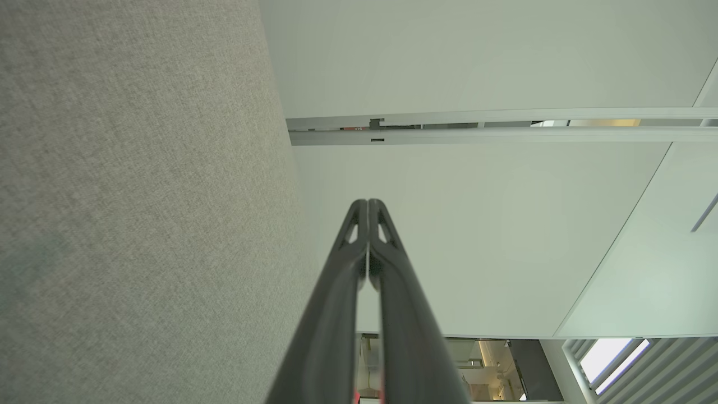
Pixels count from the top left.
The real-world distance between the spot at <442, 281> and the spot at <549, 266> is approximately 35.2 cm.
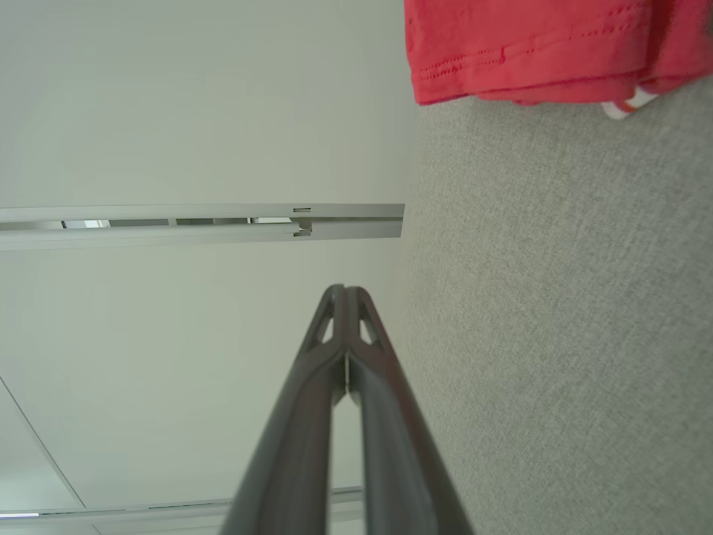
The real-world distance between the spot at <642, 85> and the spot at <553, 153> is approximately 6.1 cm.
